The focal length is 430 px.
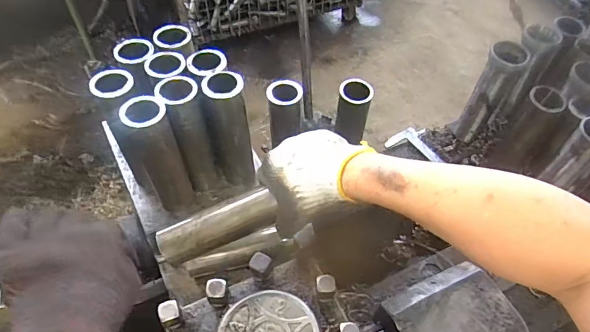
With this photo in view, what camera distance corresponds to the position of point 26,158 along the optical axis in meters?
1.78

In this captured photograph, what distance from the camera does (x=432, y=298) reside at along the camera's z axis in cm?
47.4

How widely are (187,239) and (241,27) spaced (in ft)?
5.92

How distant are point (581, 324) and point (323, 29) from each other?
7.195 ft

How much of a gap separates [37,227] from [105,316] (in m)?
0.11

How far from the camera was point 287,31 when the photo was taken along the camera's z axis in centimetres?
219.7

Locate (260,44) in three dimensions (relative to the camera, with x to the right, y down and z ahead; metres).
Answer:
(-0.162, -0.600, 2.240)

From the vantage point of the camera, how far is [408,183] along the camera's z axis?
1.183ft

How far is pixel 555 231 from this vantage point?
11.88 inches

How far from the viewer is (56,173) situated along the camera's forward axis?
1.74 metres

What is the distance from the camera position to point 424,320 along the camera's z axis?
45.5 cm

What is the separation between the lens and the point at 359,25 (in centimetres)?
243.1

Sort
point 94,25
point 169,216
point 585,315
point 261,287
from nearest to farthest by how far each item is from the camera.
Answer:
point 585,315 → point 261,287 → point 169,216 → point 94,25

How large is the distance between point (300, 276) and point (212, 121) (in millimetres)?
218

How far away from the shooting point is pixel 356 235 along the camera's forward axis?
28.47 inches

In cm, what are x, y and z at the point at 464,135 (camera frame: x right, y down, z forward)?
(30.7, -5.3, 76.4)

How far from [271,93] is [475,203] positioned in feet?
1.07

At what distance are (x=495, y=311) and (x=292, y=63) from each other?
194.0 centimetres

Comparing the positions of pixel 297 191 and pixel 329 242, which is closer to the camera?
pixel 297 191

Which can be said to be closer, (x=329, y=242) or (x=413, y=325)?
(x=413, y=325)

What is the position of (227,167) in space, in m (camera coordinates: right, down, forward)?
(-0.089, 0.003, 0.597)

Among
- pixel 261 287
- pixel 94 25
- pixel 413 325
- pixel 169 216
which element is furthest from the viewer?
pixel 94 25

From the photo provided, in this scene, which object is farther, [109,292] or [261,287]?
[261,287]
